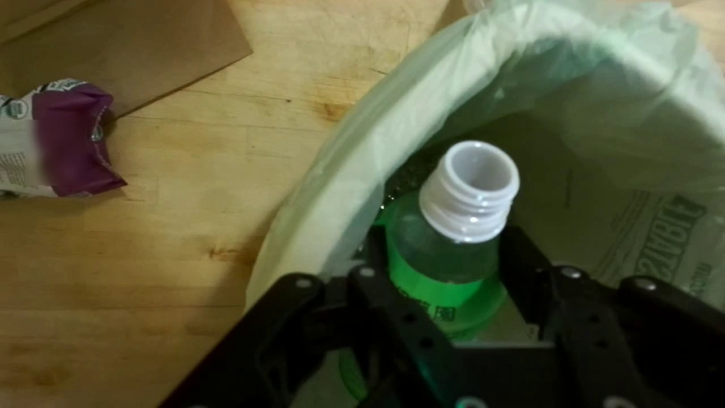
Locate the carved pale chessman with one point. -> No carved pale chessman in view.
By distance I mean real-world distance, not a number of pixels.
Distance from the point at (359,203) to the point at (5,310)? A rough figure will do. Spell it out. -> Thirty-six centimetres.
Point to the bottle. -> (447,271)
